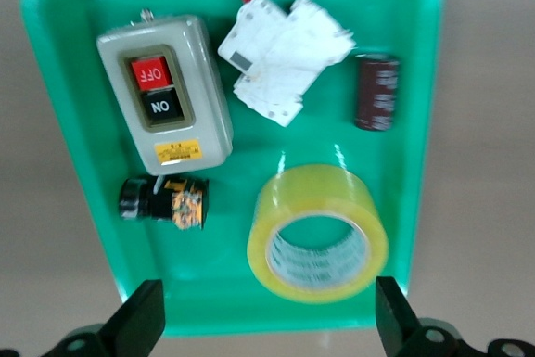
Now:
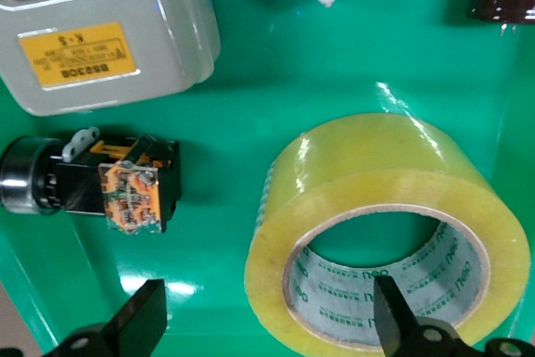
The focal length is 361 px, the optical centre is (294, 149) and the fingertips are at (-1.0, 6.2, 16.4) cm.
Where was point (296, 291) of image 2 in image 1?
[273, 259]
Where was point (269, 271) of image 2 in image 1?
[260, 247]
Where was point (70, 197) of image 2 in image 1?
[155, 211]
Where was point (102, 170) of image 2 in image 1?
[173, 197]
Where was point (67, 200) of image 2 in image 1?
[152, 212]
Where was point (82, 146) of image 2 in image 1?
[160, 184]
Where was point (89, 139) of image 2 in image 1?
[162, 180]
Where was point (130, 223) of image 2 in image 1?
[184, 225]
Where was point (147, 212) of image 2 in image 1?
[195, 219]
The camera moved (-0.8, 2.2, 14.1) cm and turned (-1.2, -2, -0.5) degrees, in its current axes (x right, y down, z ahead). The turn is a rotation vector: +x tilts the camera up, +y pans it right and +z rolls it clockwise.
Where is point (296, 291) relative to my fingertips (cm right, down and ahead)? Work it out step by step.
Same point in image 1: (273, 259)
Lens distortion: small
Without the rotation = (273, 259) rotated by (1.2, 2, 0.5) degrees = (285, 251)
Shift in y = 251 − 291 = -40 px
Pixels from centre = 251 − 149 = 102 px
Depth = (focal length × move down − pixels from centre × move ahead) / shift = (361 × 2.2 − 102 × 14.1) / (-40) = (794.2 − 1438.2) / (-40) = -644 / (-40) = 16.1 cm
Right of the camera = (x − centre x) × depth / focal length = (296 − 294) × 16.1 / 361 = 0.1 cm
Down from the camera = (y − centre y) × depth / focal length = (291 − 149) × 16.1 / 361 = 6.3 cm
From the fingertips = (right, down, depth) − fingertips = (0.1, 6.3, 16.1) − (-1.0, 6.2, 16.4) = (1.1, 0.1, -0.3) cm
Between the fingers? yes
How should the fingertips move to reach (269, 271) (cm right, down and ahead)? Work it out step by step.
Same point in image 1: (260, 247)
Lens distortion: small
Without the rotation = (260, 247) rotated by (1.2, 2, 0.5) degrees = (272, 238)
Shift in y = 238 − 271 = -33 px
Pixels from centre = 238 − 149 = 89 px
Depth = (focal length × move down − pixels from centre × move ahead) / shift = (361 × 2.2 − 89 × 14.1) / (-33) = (794.2 − 1254.9) / (-33) = -460.7 / (-33) = 14.0 cm
Right of the camera = (x − centre x) × depth / focal length = (269 − 294) × 14.0 / 361 = -1.0 cm
Down from the camera = (y − centre y) × depth / focal length = (271 − 149) × 14.0 / 361 = 4.7 cm
From the fingertips = (right, down, depth) − fingertips = (-1.0, 4.7, 14.0) − (-1.0, 6.2, 16.4) = (0.0, -1.5, -2.4) cm
Between the fingers? maybe
